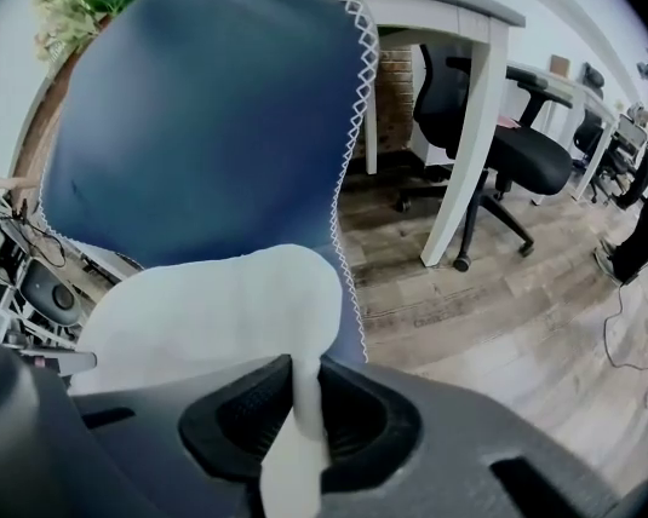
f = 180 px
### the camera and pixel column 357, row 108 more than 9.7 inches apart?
no

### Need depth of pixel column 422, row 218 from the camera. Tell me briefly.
Looking through the camera, pixel column 422, row 218 is about 32.7 inches away.

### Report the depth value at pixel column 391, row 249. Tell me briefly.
From the lens, pixel column 391, row 249 is about 29.7 inches away.

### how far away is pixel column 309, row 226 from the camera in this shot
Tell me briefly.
Along the camera's viewing axis, pixel column 309, row 226 is 9.0 inches out.

